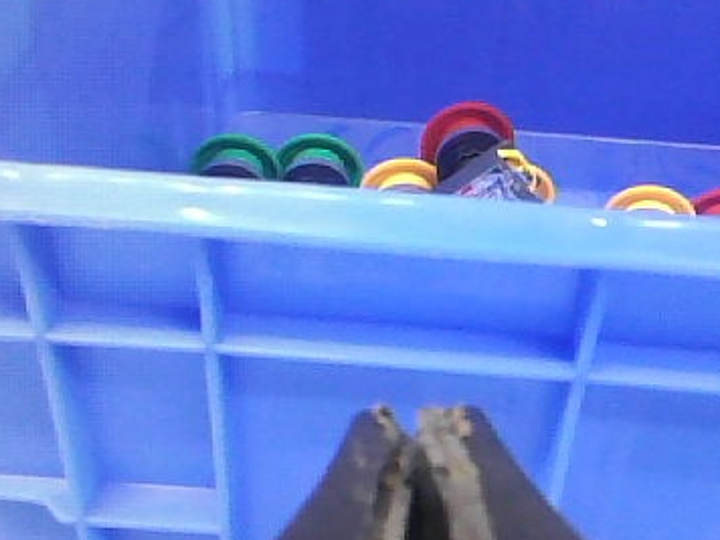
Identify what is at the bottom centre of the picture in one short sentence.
It is the pair of dark, worn tips of the gripper.

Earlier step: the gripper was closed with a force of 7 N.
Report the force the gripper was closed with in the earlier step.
7 N

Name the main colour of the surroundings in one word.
Blue

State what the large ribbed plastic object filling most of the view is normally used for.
Holding or storing things

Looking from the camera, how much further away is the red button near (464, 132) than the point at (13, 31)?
Just about 13.4 cm.

